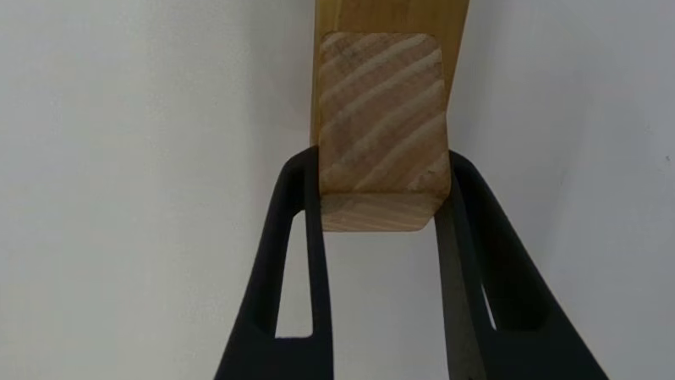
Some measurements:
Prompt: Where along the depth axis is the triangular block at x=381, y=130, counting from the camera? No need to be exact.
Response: 11 centimetres

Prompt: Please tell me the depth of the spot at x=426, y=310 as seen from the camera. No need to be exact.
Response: 22 centimetres

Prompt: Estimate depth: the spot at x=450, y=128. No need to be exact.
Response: 18 centimetres

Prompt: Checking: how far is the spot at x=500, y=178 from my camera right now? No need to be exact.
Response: 19 centimetres

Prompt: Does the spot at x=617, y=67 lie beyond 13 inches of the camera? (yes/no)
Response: no

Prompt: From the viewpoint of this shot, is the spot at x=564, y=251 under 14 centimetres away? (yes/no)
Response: no

